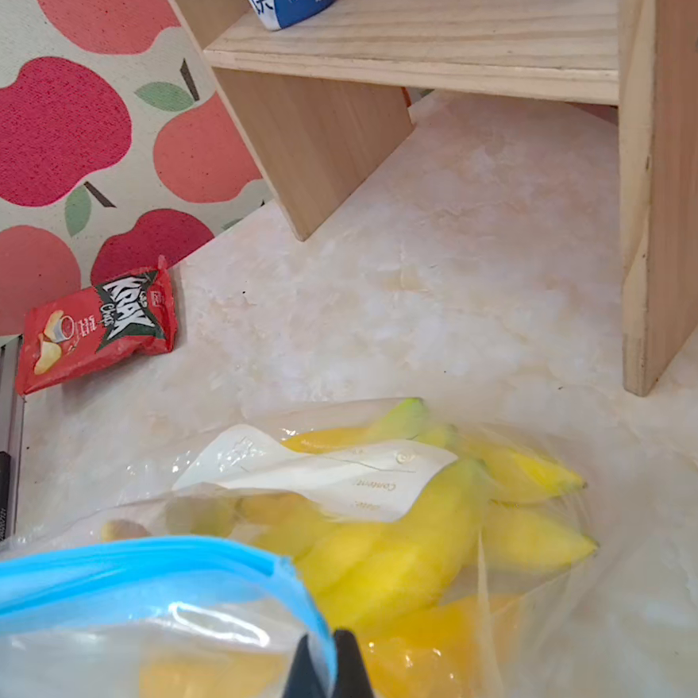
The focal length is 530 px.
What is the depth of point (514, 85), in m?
0.264
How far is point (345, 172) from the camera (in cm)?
63.0
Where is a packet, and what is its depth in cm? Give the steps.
Position in the image: (118, 319)
Edge pixels: (21, 346), (173, 301)
Apparent size = √((173 - 21)² + (346 - 301)²) = 159 px
Real size ≈ 19.0 cm
Distance from the camera = focal length · real size / apparent size = 530 · 19.0 / 159 = 63.3 cm
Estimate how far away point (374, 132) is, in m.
0.635
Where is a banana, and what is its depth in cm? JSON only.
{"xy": [547, 553], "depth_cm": 27.5}
